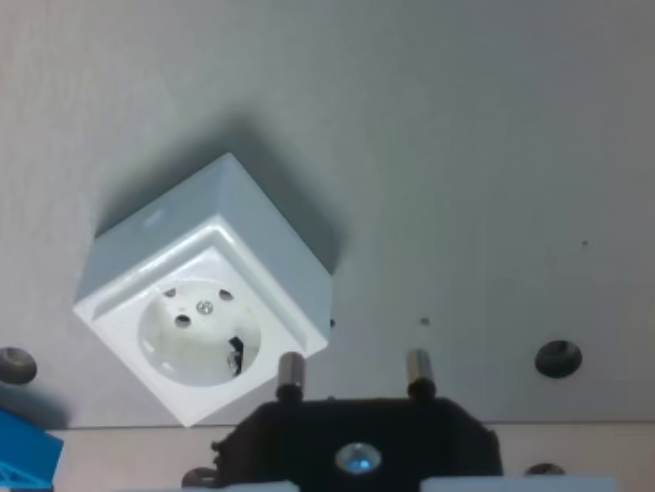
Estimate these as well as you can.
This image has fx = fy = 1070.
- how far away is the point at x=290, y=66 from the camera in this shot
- Around 35.6 cm
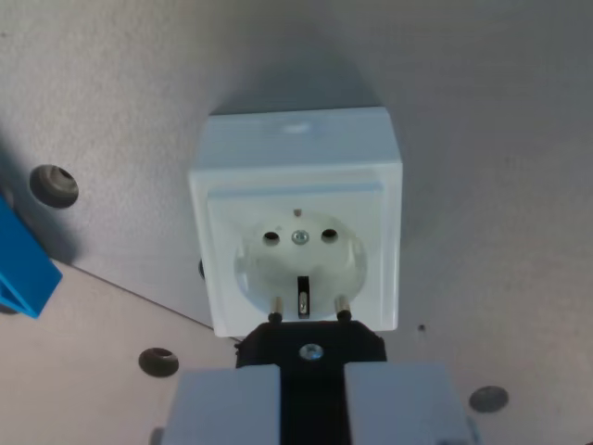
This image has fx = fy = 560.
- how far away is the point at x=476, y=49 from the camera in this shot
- Around 18.4 cm
